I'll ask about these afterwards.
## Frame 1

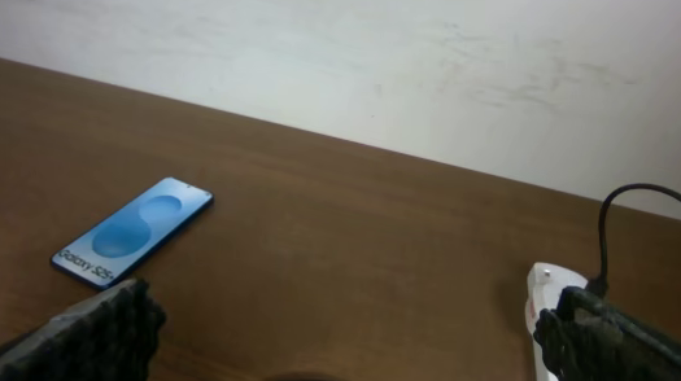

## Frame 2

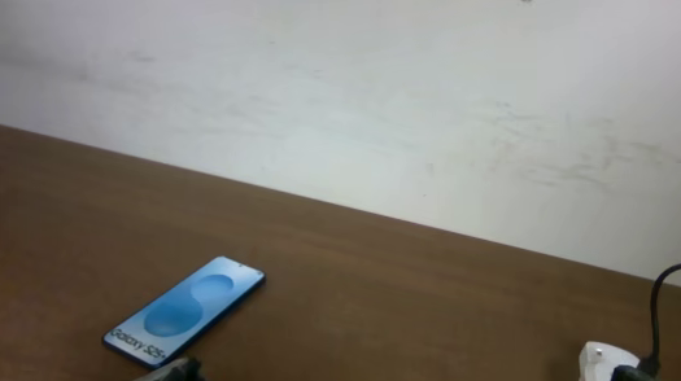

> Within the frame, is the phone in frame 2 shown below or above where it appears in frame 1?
Below.
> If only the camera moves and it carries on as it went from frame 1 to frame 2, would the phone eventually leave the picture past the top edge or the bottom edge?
The bottom edge.
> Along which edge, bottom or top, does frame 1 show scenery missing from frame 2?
Bottom.
